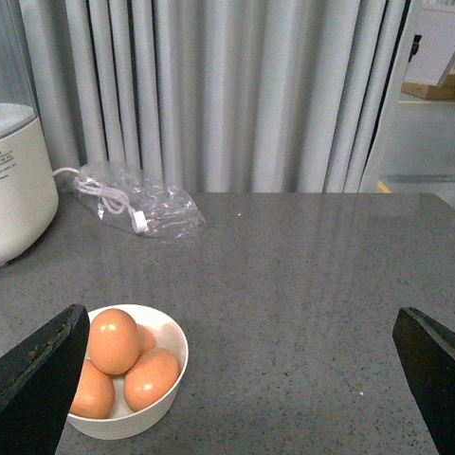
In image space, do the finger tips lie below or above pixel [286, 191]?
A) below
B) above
A) below
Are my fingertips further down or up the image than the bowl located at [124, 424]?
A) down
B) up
B) up
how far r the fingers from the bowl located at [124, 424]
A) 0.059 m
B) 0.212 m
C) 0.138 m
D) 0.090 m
B) 0.212 m
